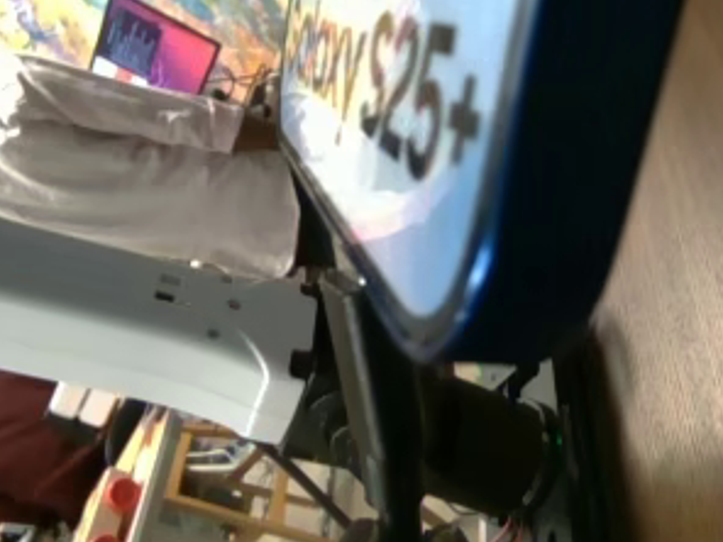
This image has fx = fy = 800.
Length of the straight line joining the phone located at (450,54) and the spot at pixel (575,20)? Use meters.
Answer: 0.010
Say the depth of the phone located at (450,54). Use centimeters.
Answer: 4.5
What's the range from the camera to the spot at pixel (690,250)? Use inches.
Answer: 16.4
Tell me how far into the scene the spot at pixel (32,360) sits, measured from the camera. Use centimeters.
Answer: 34.8
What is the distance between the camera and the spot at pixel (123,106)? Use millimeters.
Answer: 1311
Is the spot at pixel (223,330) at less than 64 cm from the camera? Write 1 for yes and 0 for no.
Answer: 1
